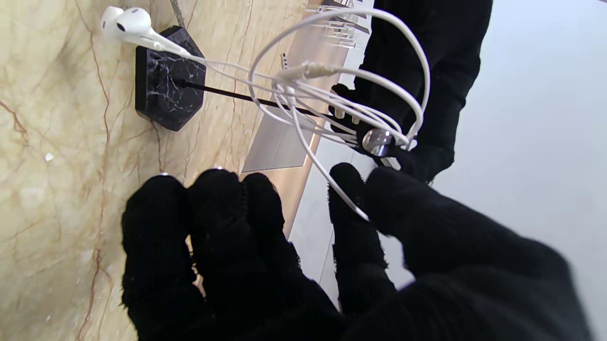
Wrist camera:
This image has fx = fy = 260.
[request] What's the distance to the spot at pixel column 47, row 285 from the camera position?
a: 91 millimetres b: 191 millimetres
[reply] b
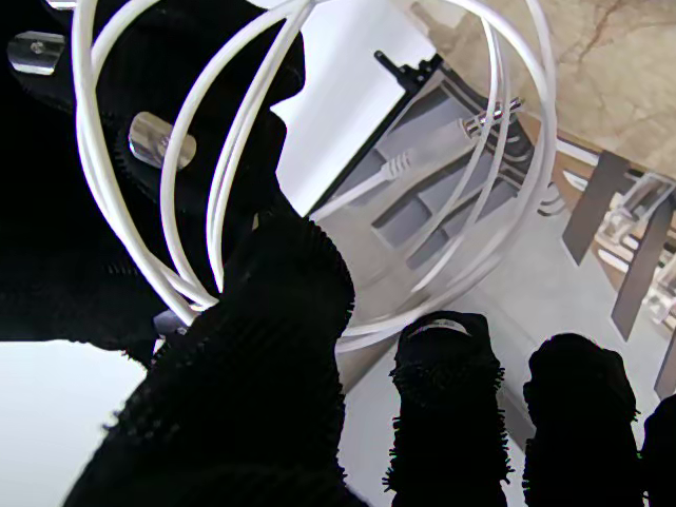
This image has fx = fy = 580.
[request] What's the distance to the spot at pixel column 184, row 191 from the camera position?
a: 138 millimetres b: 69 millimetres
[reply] a
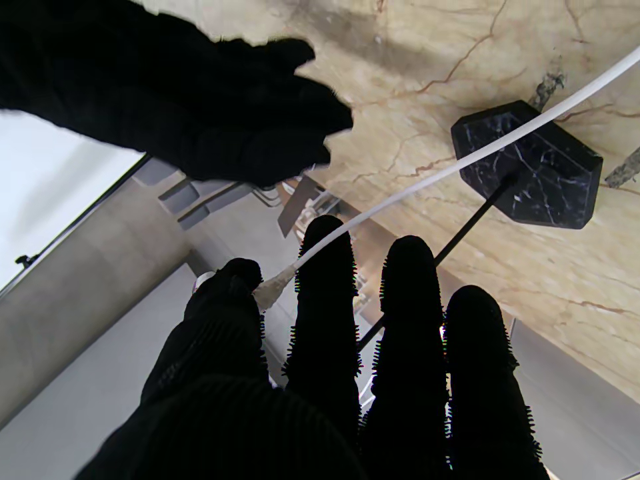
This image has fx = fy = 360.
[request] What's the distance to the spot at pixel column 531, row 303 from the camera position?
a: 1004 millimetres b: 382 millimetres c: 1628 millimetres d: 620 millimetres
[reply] b
